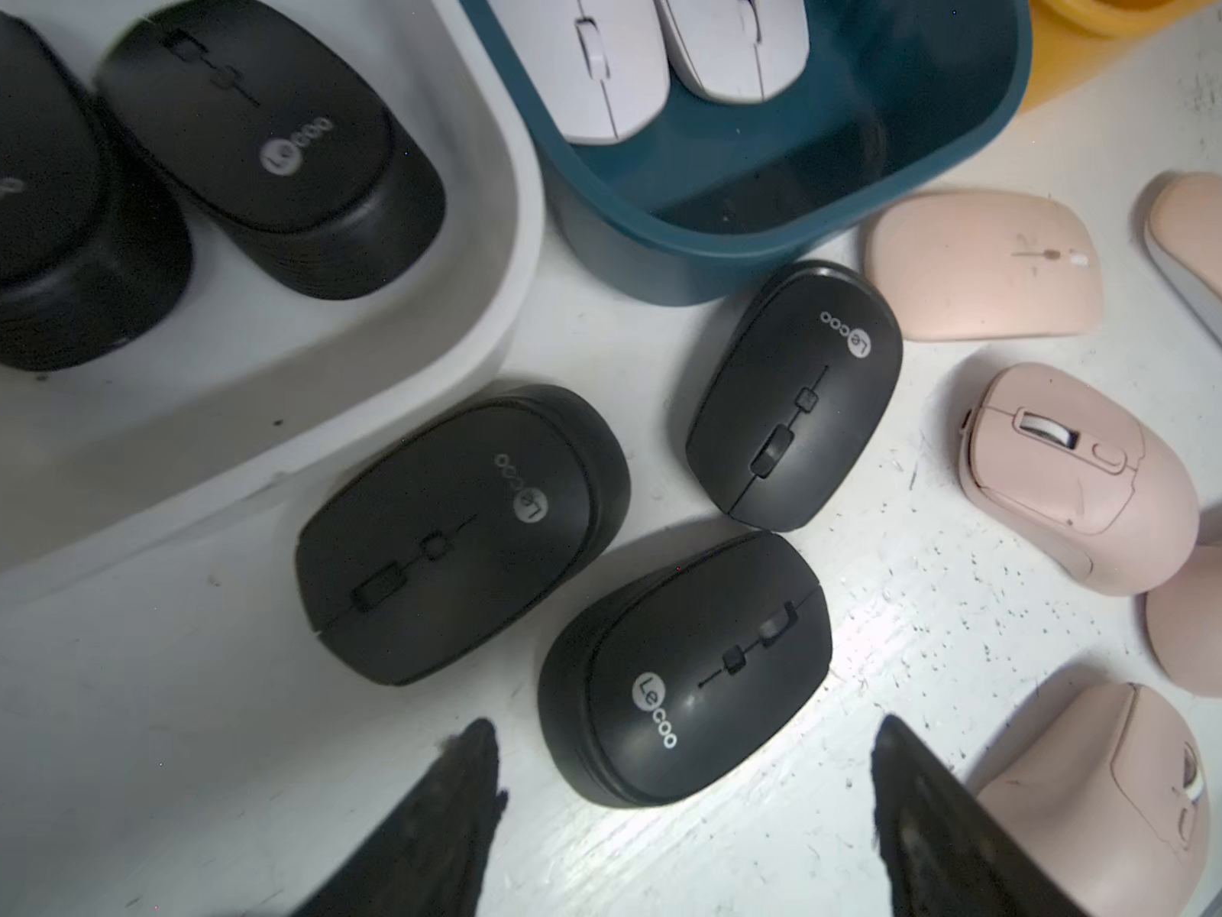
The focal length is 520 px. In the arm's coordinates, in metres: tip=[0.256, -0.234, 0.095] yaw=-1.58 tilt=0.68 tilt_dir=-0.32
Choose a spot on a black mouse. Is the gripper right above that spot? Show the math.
Black mouse: pixel (667, 676)
Spot straight below the gripper: (638, 671)
Error right in the image: about 0.008 m
Error up in the image: about -0.001 m
Image right, in the arm's axes = (cos(yaw), sin(yaw)) = (cos(-1.58), sin(-1.58)) = (-0.009, -1.000)
Image up, in the arm's axes = (-sin(yaw), cos(yaw)) = (1.000, -0.009)
Move = error right * image right + error up * image up = 0.008 * (-0.009, -1.000) + (-0.001) * (1.000, -0.009) = (-0.001, -0.008) m
Goal = tip + move = (0.256, -0.234) + (-0.001, -0.008) = (0.255, -0.242) m
Distance to move = sqrt((-0.001)^2 + (-0.008)^2) = 0.008 m
Lined up (within 0.02 m)? 0.008 < 0.02, so yes
